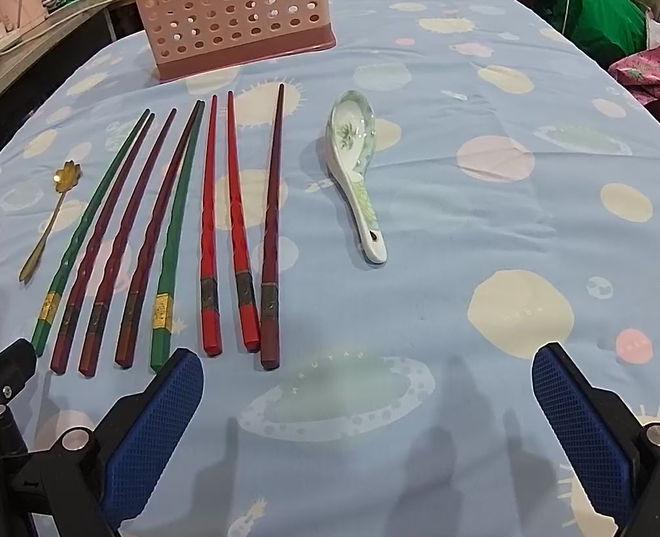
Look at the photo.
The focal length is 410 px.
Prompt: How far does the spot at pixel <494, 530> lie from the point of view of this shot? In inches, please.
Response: Approximately 4.4 in

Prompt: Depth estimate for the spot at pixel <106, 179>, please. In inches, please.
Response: Approximately 10.5 in

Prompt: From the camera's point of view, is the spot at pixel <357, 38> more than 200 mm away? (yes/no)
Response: Yes

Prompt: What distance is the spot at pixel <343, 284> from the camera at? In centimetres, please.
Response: Approximately 18.5 cm

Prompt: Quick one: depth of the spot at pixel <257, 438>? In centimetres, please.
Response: Approximately 14.6 cm

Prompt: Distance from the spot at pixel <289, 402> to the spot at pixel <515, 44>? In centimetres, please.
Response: Approximately 38.8 cm

